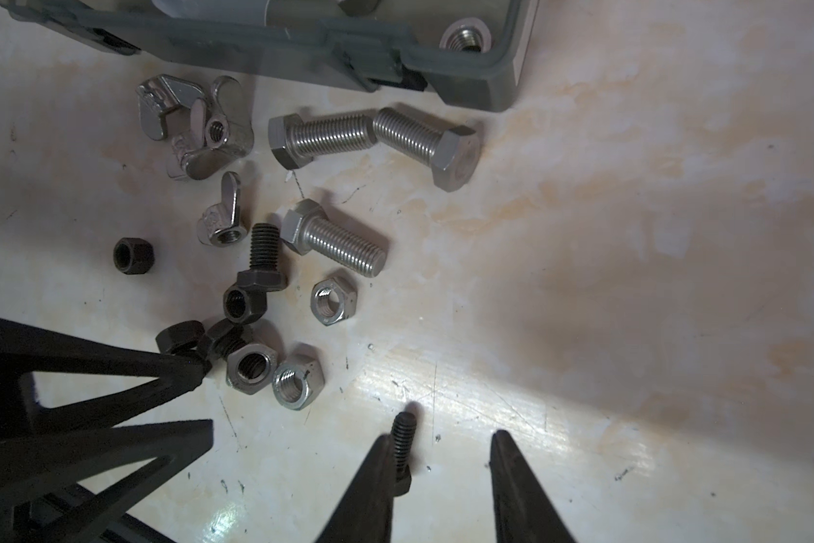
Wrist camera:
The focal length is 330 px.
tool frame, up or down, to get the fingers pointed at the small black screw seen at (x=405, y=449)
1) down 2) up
1
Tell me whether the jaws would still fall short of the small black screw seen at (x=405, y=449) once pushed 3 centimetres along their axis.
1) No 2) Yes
2
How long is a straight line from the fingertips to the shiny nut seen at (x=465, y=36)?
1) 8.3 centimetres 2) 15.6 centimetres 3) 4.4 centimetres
2
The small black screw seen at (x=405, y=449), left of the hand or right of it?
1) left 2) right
1
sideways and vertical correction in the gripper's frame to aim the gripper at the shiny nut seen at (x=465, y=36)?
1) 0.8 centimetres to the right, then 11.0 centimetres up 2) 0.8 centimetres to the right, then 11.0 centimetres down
1
